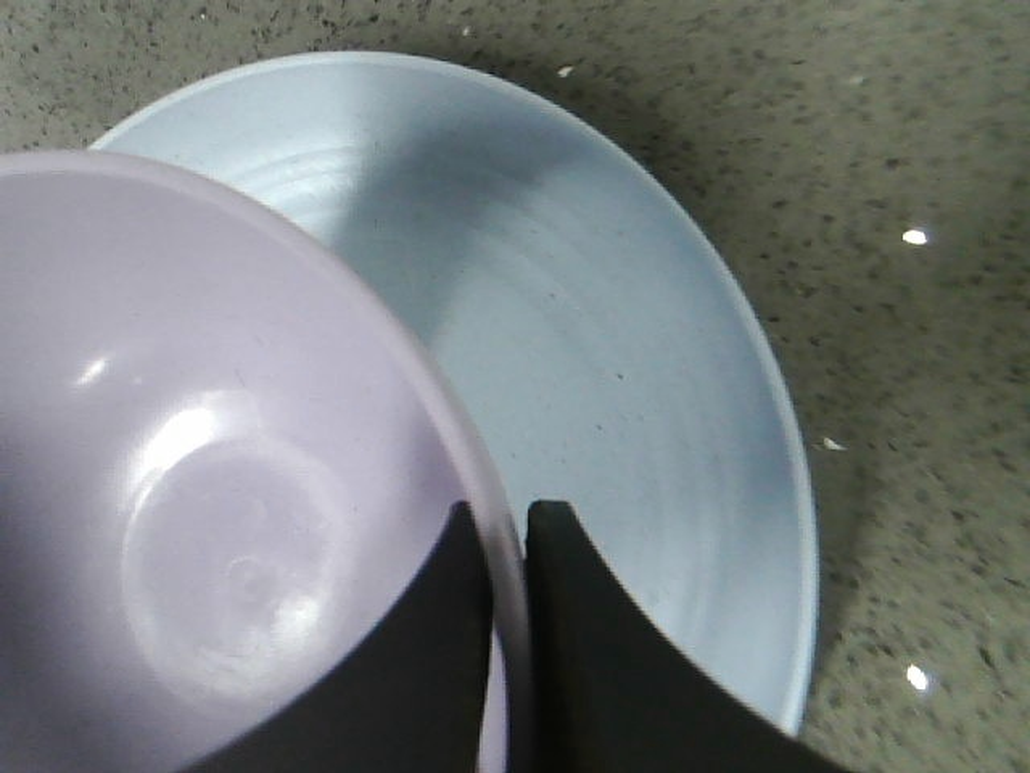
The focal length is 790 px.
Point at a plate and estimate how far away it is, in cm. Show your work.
Pixel: (596, 337)
Edge pixels: (261, 62), (815, 549)
Span in pixels = sqrt((815 - 261)^2 + (549 - 62)^2) = 738 px
Actual span: about 17.3 cm
Distance from the camera = focal length * actual span / span in pixels = 790 * 17.3 / 738 = 18.5 cm
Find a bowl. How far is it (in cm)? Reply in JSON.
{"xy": [237, 454], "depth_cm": 15.1}
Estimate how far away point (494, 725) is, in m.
0.104
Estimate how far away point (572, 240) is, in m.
0.190
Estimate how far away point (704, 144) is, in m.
0.200
